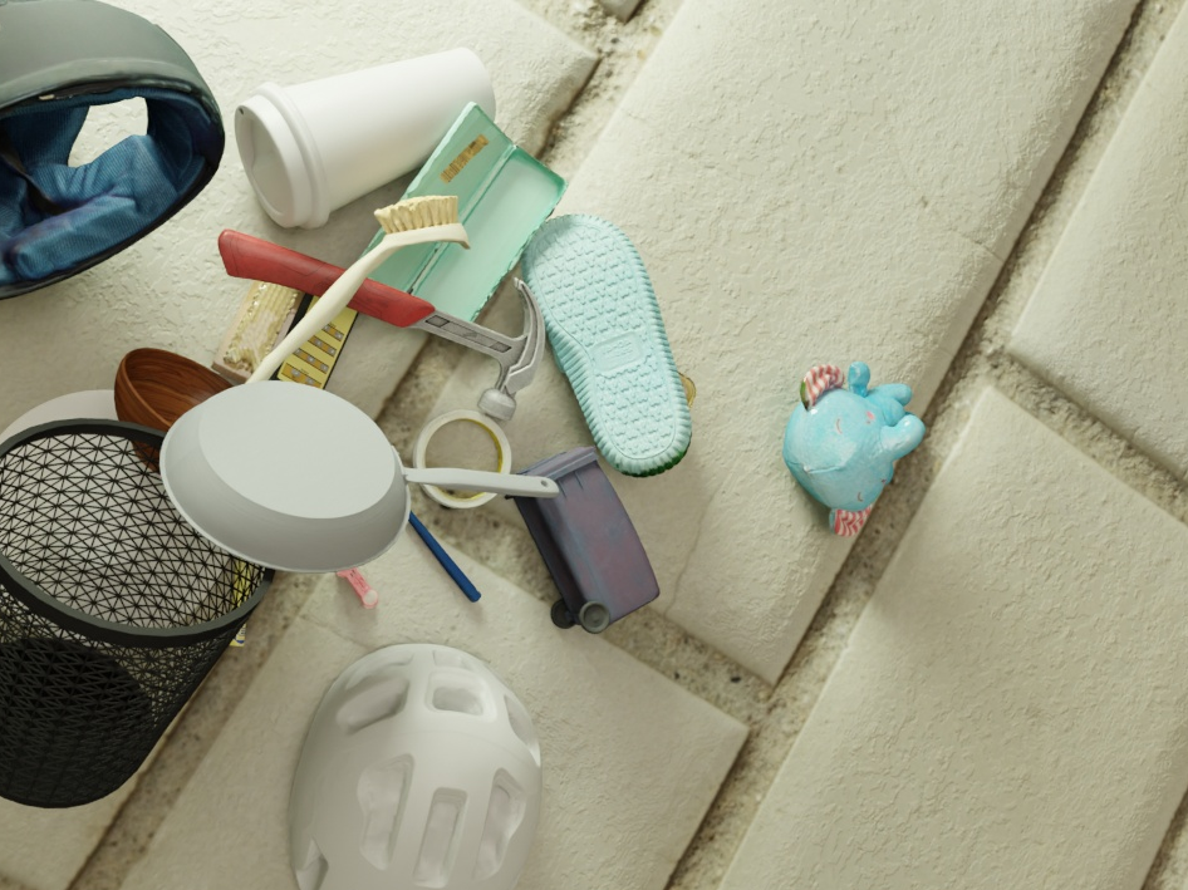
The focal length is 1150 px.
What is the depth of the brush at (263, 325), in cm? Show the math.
Opposite edges: (280, 285), (232, 382)
Real size across the view ≈ 9.9 cm
Size in the image = √((280 − 232)² + (382 − 285)²) = 108 px
Depth = focal length × real size / size in the image = 1150 × 9.9 / 108 = 105.4 cm
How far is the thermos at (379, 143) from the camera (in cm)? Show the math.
Opposite edges: (239, 158), (496, 110)
Real size across the view ≈ 23.8 cm
Size in the image = √((496 − 239)² + (158 − 110)²) = 261 px
Depth = focal length × real size / size in the image = 1150 × 23.8 / 261 = 104.9 cm
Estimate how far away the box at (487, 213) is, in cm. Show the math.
Opposite edges: (492, 121), (379, 282)
Real size across the view ≈ 18.5 cm
Size in the image = √((492 − 379)² + (282 − 121)²) = 197 px
Depth = focal length × real size / size in the image = 1150 × 18.5 / 197 = 108.0 cm
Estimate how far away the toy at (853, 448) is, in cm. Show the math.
Opposite edges: (905, 384), (821, 506)
Real size across the view ≈ 15.0 cm
Size in the image = √((905 − 821)² + (506 − 384)²) = 148 px
Depth = focal length × real size / size in the image = 1150 × 15.0 / 148 = 116.6 cm
